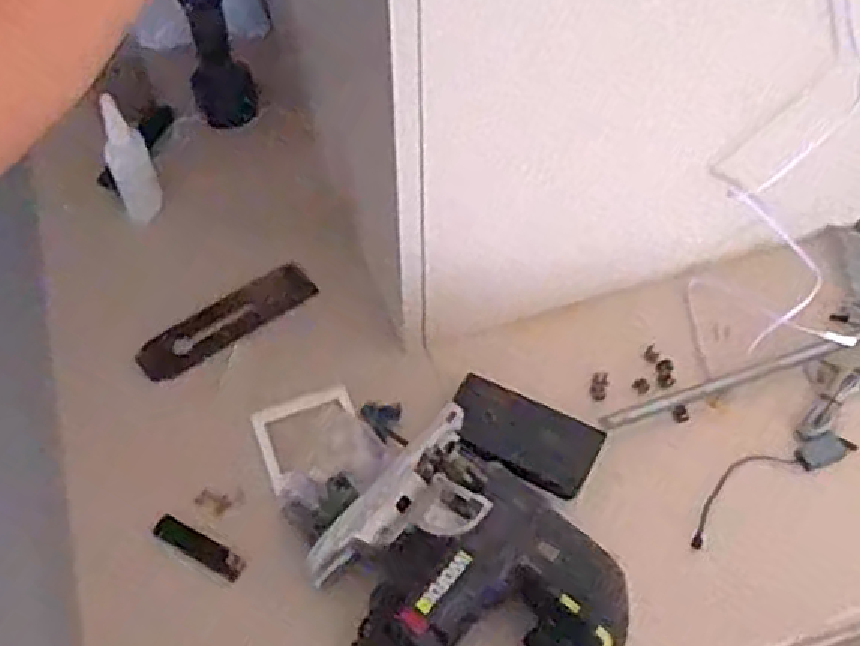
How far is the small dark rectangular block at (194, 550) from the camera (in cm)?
67.0
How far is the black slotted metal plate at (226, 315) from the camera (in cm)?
81.4
